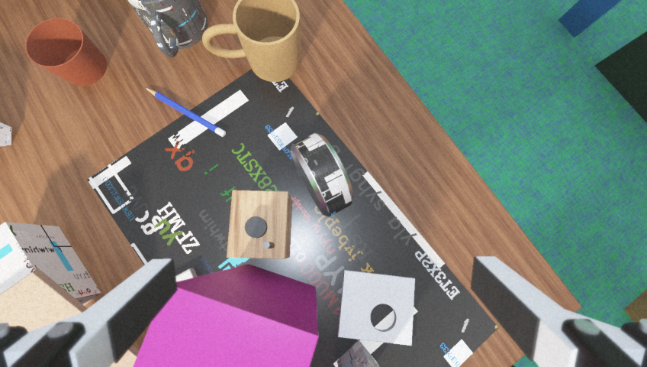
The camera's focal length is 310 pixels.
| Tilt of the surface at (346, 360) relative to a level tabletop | 90° |
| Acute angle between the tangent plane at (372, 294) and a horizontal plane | 0° |
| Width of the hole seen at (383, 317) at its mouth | 28 millimetres |
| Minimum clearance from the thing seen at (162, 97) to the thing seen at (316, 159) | 94 millimetres |
